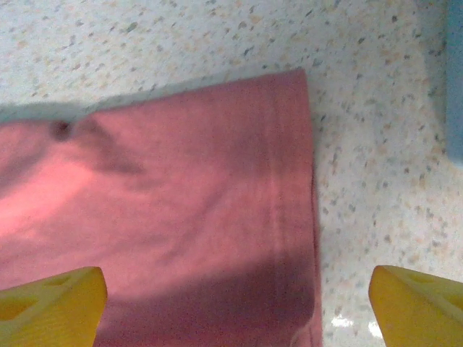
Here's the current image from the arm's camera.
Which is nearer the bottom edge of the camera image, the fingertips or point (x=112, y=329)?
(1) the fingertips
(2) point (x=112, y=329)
2
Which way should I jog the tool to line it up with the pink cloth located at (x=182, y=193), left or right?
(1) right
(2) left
2
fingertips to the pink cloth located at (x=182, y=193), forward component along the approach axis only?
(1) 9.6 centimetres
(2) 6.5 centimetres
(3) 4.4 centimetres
2
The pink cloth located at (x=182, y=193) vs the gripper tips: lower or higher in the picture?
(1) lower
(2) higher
2
